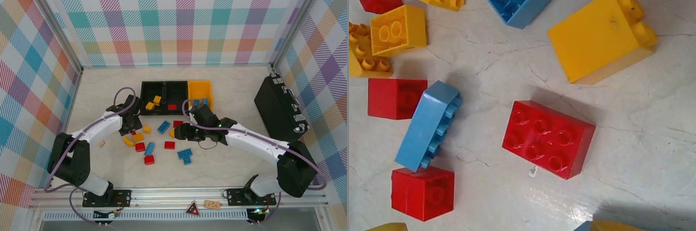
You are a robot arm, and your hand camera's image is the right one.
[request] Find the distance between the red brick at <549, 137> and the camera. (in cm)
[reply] About 19.9 centimeters.
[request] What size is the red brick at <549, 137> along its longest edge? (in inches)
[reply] About 2.0 inches.
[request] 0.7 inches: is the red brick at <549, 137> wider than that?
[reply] Yes.
